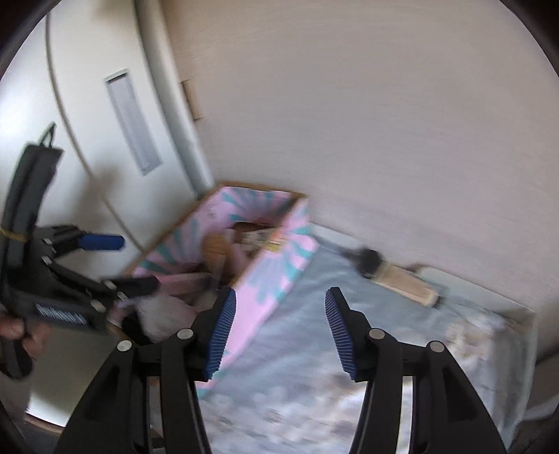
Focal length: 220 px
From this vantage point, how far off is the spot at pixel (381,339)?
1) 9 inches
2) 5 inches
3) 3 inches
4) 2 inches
3

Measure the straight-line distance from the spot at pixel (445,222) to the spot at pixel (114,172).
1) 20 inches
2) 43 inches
1

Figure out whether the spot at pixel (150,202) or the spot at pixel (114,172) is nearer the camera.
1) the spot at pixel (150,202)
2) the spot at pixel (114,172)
2

